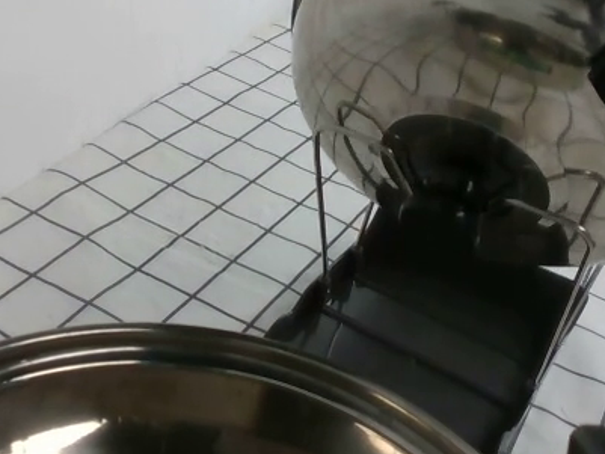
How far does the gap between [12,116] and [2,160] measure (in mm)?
30

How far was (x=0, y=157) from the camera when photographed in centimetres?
58.0

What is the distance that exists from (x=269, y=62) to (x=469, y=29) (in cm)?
55.5

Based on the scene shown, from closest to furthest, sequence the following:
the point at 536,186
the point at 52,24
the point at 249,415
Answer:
the point at 249,415 < the point at 536,186 < the point at 52,24

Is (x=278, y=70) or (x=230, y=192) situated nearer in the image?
(x=230, y=192)

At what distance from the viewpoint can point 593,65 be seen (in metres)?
0.340

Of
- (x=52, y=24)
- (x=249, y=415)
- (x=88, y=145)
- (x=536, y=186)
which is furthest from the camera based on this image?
(x=88, y=145)

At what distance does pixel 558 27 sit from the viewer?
1.124 feet

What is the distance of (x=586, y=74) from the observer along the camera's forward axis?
13.66 inches

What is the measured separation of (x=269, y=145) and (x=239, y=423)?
1.496ft

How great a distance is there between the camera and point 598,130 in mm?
368

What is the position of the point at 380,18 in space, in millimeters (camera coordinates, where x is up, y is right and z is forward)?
(86, 32, 380)

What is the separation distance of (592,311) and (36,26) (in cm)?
41.7

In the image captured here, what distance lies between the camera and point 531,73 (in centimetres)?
35.8

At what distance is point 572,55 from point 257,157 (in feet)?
1.346

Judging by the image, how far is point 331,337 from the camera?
1.820 ft

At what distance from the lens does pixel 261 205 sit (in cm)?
67.2

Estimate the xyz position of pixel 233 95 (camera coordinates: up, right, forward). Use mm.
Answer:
(118, -62, 819)

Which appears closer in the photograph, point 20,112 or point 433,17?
point 433,17

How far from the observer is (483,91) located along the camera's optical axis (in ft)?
1.234

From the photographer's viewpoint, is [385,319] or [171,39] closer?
[385,319]

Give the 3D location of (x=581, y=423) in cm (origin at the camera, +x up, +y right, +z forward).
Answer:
(-11.7, 16.5, 54.4)

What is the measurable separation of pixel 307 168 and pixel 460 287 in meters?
0.185
